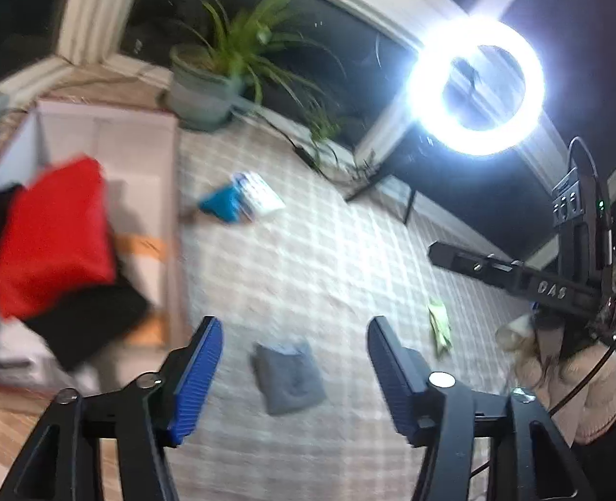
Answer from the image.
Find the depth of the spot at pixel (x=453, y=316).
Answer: Close to 537 mm.
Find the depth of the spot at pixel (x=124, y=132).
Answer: It's roughly 289 mm from the lens.
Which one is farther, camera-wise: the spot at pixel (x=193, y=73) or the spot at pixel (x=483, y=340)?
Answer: The spot at pixel (x=483, y=340), I'd say.
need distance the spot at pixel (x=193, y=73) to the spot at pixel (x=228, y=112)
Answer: Looks like 123 mm.
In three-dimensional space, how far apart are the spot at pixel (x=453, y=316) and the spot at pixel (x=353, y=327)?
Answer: Looks like 278 mm.
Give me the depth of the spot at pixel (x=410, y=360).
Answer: Around 88 mm.
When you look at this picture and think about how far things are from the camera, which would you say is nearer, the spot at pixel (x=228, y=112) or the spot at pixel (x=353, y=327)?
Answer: The spot at pixel (x=353, y=327) is nearer.
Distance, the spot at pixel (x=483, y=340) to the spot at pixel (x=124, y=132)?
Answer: They're about 738 mm apart.
